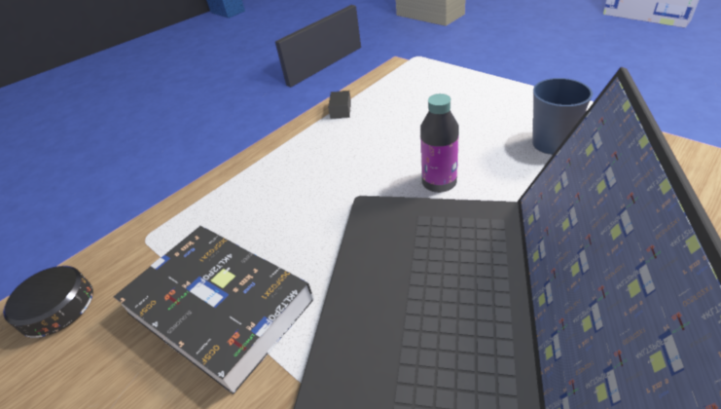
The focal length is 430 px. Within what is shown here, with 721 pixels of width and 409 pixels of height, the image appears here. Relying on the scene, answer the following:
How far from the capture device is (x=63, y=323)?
0.529 m

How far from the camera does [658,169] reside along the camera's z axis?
1.083ft

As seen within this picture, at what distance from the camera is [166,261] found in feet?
1.794

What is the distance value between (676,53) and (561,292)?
7.377ft

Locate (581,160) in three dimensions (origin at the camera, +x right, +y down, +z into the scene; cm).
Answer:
(23.4, -4.7, 44.7)

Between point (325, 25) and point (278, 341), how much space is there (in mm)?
2025

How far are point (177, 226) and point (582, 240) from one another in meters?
0.532

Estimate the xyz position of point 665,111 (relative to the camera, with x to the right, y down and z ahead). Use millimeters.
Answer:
(1235, -377, 1696)

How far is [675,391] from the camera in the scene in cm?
25.8

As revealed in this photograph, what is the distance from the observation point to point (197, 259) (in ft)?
1.781

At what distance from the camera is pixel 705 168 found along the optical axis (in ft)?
1.949

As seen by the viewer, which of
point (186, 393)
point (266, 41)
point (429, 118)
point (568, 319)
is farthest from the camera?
point (266, 41)

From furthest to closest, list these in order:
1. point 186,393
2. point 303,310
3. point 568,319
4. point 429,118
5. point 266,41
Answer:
point 266,41, point 429,118, point 303,310, point 186,393, point 568,319

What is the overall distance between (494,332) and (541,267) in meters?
0.087

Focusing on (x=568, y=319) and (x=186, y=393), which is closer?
(x=568, y=319)

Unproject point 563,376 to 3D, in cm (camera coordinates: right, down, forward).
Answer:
(17.4, 14.7, 36.8)

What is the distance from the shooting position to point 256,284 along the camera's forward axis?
1.649 feet

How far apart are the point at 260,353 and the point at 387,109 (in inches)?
19.74

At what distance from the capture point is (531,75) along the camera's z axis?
2.024 metres

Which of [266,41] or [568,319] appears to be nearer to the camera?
[568,319]

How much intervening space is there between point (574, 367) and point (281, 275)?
313 mm

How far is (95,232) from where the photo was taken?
1588 millimetres
